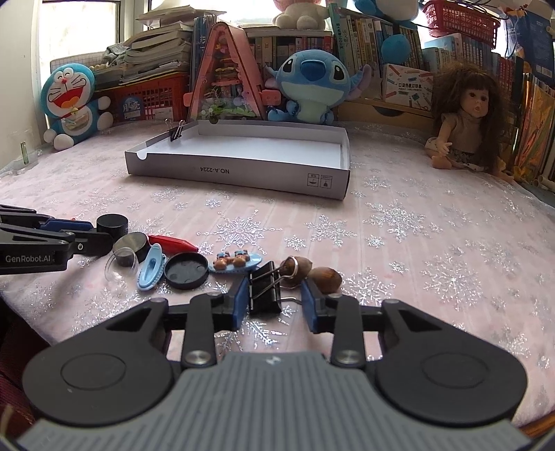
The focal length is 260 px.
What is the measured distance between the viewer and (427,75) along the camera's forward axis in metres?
0.445

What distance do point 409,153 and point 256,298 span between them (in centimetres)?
43.9

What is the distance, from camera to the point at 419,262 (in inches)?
7.63

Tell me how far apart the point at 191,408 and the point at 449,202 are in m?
0.353

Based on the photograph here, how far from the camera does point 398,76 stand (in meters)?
0.468

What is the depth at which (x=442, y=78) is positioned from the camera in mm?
370

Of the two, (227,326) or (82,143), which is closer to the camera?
(227,326)

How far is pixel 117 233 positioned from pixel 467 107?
588 millimetres

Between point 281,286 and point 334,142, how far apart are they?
1.153 feet

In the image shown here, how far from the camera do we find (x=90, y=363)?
4.4 cm

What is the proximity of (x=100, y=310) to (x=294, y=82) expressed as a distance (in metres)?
0.463

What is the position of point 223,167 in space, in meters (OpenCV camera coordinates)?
(-0.058, -0.061, 0.284)

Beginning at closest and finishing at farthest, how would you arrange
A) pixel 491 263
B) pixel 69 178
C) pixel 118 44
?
pixel 491 263 < pixel 69 178 < pixel 118 44

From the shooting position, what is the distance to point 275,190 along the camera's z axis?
0.941 feet

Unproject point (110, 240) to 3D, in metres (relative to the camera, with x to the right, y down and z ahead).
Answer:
(-0.140, 0.016, 0.189)

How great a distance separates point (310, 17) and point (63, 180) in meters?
0.626

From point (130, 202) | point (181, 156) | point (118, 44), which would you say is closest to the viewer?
point (130, 202)

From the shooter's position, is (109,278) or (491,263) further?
(491,263)

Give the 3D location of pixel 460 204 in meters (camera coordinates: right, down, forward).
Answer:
(0.249, -0.023, 0.281)

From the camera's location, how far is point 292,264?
0.174 m

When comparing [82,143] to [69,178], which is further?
[82,143]

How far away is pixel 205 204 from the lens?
259mm

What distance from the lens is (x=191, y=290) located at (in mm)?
167
